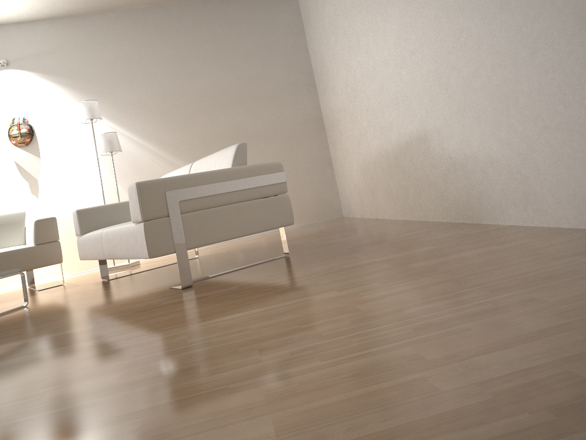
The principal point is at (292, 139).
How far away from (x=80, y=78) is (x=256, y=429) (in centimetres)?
538

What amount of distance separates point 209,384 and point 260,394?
16 cm

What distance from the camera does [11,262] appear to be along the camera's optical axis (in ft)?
13.0

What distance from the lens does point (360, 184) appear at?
191 inches

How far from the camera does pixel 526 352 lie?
894 millimetres

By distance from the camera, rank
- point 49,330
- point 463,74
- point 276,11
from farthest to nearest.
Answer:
1. point 276,11
2. point 463,74
3. point 49,330

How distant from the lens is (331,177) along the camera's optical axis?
228 inches

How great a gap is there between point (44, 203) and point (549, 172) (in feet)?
16.1

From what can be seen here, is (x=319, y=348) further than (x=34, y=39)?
No

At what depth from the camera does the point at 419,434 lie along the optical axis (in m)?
0.69

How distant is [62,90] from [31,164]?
0.86 m

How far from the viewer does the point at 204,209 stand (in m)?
2.71

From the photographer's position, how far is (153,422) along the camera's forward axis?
0.92 m

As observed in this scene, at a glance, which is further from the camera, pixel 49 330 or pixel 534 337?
pixel 49 330

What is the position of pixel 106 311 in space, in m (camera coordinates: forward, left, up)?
(2.31, 0.86, -0.79)

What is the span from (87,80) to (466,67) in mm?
4323

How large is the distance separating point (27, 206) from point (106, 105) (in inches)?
52.5

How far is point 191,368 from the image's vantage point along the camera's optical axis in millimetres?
1197

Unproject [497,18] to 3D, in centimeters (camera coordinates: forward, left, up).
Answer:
(228, -93, 55)

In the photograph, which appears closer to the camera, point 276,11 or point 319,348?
point 319,348

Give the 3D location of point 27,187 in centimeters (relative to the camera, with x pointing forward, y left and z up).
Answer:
(529, 281, -51)

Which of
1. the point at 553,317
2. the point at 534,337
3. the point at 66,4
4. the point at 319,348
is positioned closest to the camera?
the point at 534,337

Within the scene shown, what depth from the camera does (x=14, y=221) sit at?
15.1ft
